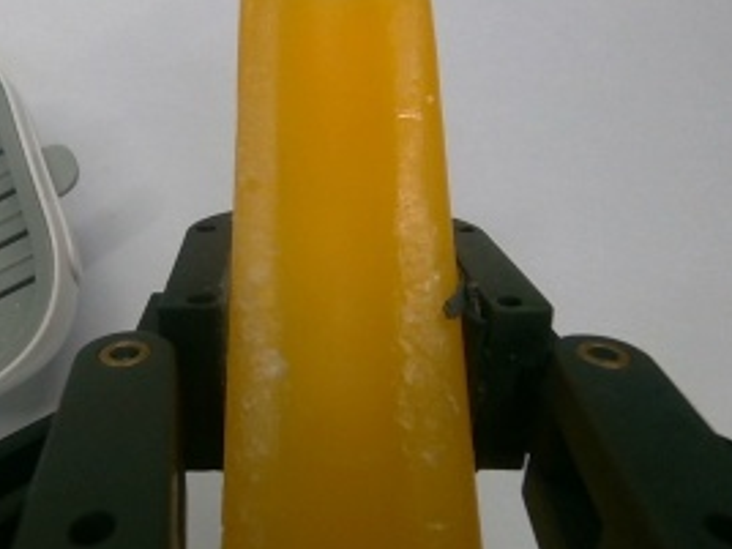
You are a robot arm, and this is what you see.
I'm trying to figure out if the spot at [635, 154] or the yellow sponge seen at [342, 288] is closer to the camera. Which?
The yellow sponge seen at [342, 288].

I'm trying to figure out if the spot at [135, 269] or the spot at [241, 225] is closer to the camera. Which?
The spot at [241, 225].

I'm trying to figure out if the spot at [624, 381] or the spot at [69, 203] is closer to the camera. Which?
The spot at [624, 381].

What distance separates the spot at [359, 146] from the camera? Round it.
0.09 metres.

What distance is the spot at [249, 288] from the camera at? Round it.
0.08 metres.

